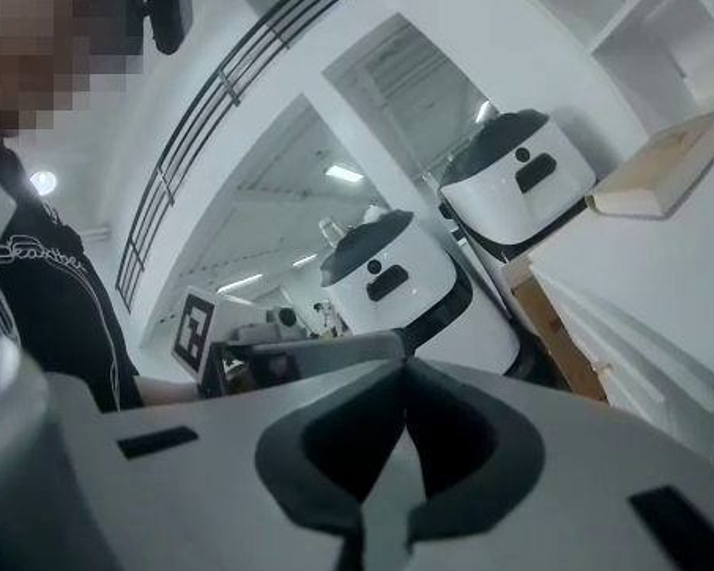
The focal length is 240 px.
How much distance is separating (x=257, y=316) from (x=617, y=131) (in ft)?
3.594

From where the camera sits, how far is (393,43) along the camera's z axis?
152.1 cm

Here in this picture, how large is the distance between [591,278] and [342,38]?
7.089 ft

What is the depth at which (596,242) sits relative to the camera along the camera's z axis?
8.71 inches

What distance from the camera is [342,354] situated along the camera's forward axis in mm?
146

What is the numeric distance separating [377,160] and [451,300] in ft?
3.687

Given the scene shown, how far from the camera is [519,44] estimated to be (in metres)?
0.501

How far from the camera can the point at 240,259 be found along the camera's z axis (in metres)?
4.417

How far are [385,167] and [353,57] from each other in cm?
101.7

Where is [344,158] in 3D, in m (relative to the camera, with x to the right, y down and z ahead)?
(-0.247, -1.890, 3.295)

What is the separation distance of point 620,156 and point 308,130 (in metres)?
2.700

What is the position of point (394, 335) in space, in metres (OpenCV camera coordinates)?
(0.023, 0.032, 0.150)

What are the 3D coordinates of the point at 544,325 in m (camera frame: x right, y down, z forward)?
(0.459, 0.119, 0.486)

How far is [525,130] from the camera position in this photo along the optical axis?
55.7 cm

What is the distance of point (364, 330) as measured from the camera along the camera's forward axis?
947 millimetres

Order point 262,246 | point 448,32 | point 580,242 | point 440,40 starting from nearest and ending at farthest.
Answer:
1. point 580,242
2. point 448,32
3. point 440,40
4. point 262,246

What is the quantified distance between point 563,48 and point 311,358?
106.0 cm

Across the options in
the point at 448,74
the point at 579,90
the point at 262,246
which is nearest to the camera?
the point at 579,90

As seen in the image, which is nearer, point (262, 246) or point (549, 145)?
point (549, 145)

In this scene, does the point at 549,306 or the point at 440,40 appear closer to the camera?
the point at 549,306

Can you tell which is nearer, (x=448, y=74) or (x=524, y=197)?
(x=524, y=197)

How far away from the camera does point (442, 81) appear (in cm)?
245.1

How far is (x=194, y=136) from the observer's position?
2.210 meters
